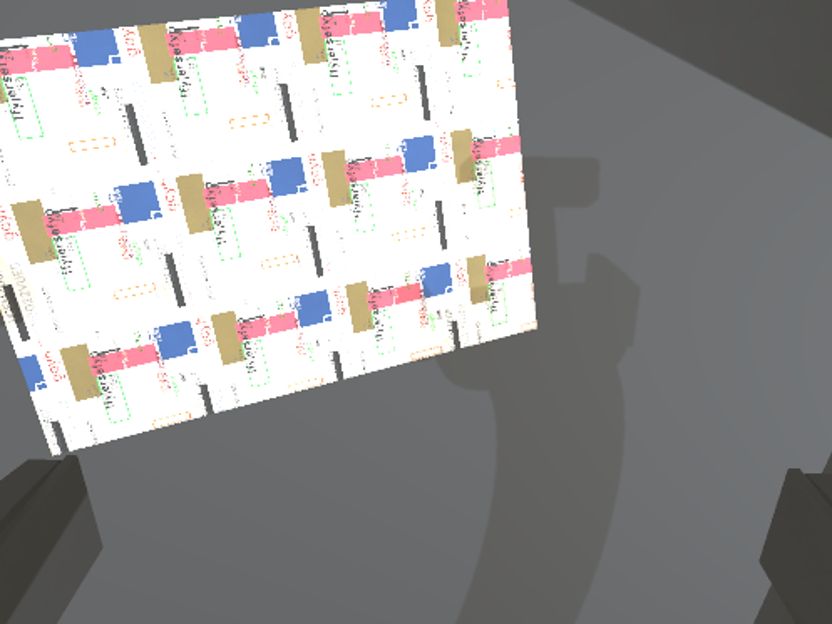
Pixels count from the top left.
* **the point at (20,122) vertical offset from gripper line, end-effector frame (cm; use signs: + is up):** +1.4
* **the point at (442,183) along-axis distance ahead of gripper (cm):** 29.7
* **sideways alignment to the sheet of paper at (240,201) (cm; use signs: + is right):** -10.5
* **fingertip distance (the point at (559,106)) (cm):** 34.0
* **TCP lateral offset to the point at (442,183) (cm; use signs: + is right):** +0.6
